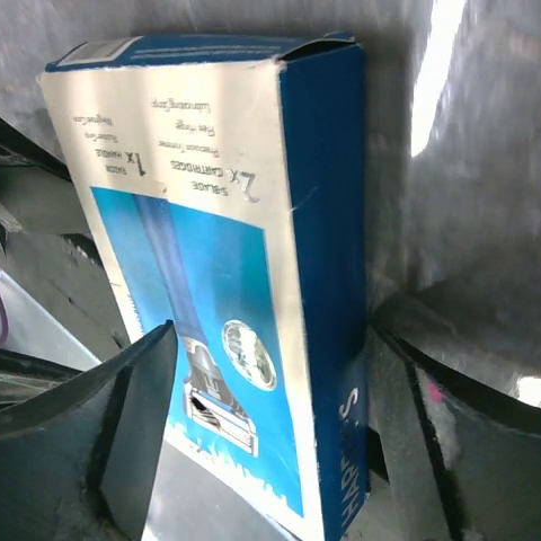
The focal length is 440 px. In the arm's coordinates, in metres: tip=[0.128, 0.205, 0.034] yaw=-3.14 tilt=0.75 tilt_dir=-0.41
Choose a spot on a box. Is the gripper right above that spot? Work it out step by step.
Box: at (210, 225)
Spot straight below the gripper: (270, 333)
Offset right in the image ≈ -0.014 m
Offset up in the image ≈ 0.040 m
Image right, in the arm's axes = (cos(yaw), sin(yaw)) = (cos(-3.14), sin(-3.14)) = (-1.000, -0.002)
Image up, in the arm's axes = (-sin(yaw), cos(yaw)) = (0.002, -1.000)
Move = offset right × image right + offset up × image up = -0.014 × (-1.000, -0.002) + 0.040 × (0.002, -1.000) = (0.014, -0.040) m
New position = tip + move = (0.128, 0.205) + (0.014, -0.040) = (0.142, 0.165) m
Length of the move = √(0.014² + (-0.040)²) = 0.042 m
Lined up (within 0.02 m)? 0.042 ≥ 0.02, so no
